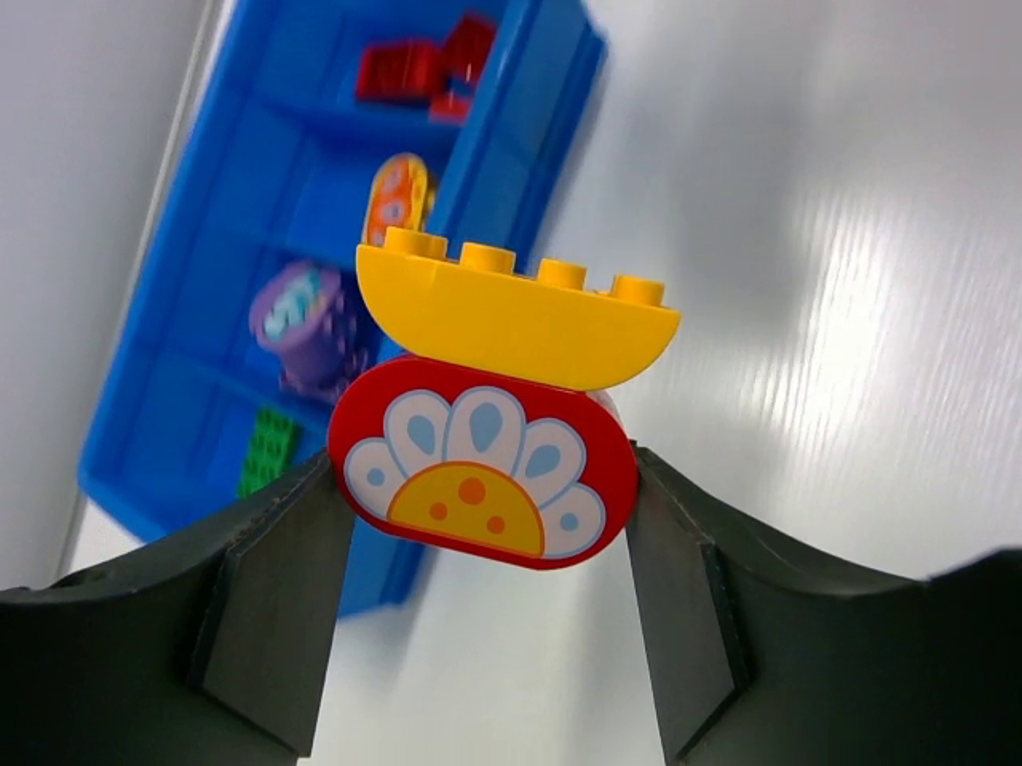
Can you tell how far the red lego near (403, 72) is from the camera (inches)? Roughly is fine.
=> 15 in
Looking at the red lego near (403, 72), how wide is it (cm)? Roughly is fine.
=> 4 cm
